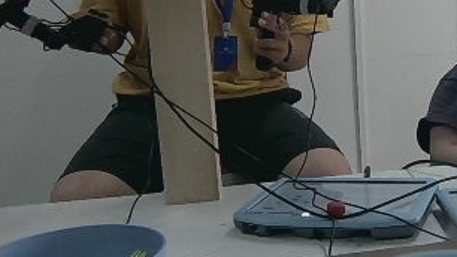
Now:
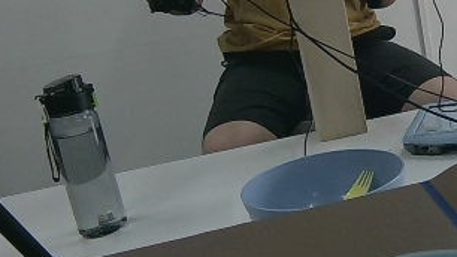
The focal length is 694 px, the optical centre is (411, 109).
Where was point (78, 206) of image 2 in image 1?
out of view
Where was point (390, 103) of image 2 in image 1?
[266, 170]
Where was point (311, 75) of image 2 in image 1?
[162, 133]
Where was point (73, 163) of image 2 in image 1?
out of view
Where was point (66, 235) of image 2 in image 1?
out of view
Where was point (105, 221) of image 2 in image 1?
out of view
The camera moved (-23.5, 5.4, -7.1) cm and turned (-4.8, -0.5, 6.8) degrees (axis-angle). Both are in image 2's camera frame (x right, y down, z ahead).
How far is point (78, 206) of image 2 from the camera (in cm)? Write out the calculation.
Match in image 1: out of view, so can't triangulate
Estimated depth ~ 100.1 cm
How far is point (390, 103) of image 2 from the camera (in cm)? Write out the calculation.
Match in image 1: (266, 170)
Lens distortion: small
With the camera's turn undone = (266, 170) rotated by (4.8, 0.5, -6.8) degrees = (278, 128)
Disparity in x = 278 - 390 = -112 px
Pixels from centre = 278 - 411 = -133 px
Depth = (focal length * move right - pixels from centre * move ahead) / disparity = (694 * (-23.5) - (-133) * (-7.1)) / (-112) = (-16309 - 944.3) / (-112) = -17253.3 / (-112) = 154.0 cm
